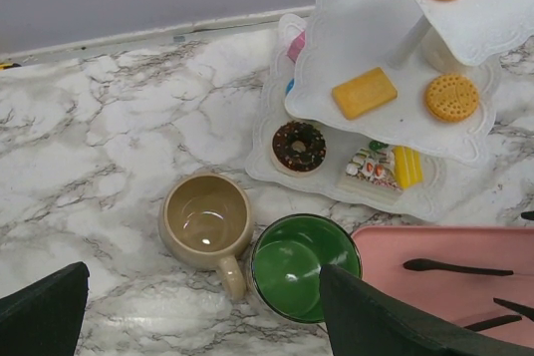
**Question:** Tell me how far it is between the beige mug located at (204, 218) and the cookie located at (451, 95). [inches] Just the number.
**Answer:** 11.1

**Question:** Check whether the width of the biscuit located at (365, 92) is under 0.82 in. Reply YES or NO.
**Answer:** NO.

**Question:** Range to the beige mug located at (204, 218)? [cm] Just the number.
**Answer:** 45.8

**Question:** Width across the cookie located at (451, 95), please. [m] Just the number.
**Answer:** 0.052

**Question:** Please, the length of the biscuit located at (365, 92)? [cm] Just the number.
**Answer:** 5.8

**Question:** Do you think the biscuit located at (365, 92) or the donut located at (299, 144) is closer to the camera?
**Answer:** biscuit

